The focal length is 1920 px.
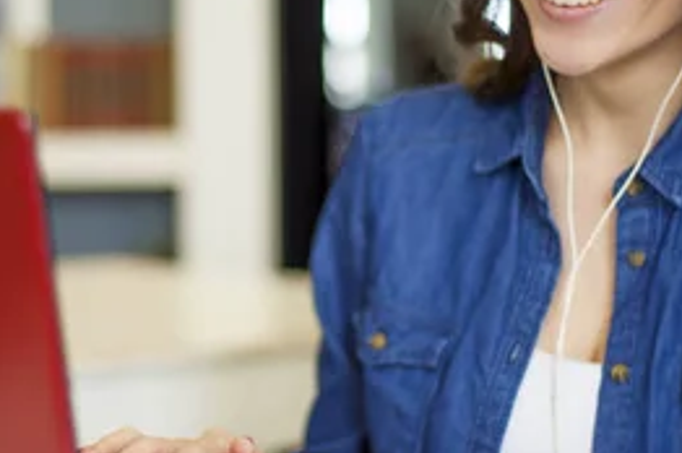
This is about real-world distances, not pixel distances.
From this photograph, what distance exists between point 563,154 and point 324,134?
3227 millimetres

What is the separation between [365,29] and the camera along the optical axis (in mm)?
5206

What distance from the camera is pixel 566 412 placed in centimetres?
144

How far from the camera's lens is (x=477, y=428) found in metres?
1.48

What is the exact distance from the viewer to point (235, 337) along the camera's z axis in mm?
2369

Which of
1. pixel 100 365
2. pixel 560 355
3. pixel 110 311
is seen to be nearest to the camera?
pixel 560 355

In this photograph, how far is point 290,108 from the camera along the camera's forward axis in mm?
4692

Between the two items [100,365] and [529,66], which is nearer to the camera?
[529,66]

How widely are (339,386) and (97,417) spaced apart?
1.91 feet

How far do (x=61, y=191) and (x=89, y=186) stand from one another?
0.12 m

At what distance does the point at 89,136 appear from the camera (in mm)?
4605

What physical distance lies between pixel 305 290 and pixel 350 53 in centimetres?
200

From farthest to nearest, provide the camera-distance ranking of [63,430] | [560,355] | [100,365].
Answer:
[100,365], [560,355], [63,430]

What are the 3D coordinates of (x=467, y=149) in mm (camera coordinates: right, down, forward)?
(105, -64, 1607)

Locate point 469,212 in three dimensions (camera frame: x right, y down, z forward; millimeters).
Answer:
(105, -12, 1573)

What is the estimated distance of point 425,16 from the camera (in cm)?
558

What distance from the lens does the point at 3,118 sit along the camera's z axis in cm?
74

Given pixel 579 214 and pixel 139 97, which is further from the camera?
pixel 139 97

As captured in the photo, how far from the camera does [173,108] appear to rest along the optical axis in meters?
4.66

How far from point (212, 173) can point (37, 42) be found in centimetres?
52

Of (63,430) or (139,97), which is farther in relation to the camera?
(139,97)

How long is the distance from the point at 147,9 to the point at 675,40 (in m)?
3.44

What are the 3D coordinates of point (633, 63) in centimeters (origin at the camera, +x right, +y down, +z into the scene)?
(23, -13, 150)
